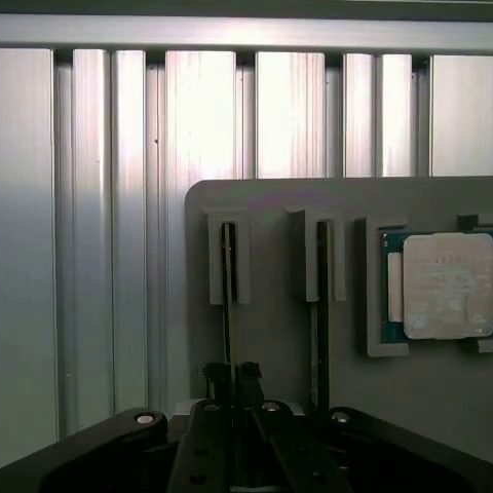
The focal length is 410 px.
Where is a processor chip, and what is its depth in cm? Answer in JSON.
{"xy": [447, 287], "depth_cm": 16.2}
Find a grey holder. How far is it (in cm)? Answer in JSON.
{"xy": [276, 205], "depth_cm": 17.3}
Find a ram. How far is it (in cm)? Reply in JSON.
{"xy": [229, 307], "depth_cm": 15.0}
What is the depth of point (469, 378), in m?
0.177
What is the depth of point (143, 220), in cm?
17.8
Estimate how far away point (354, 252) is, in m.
0.173
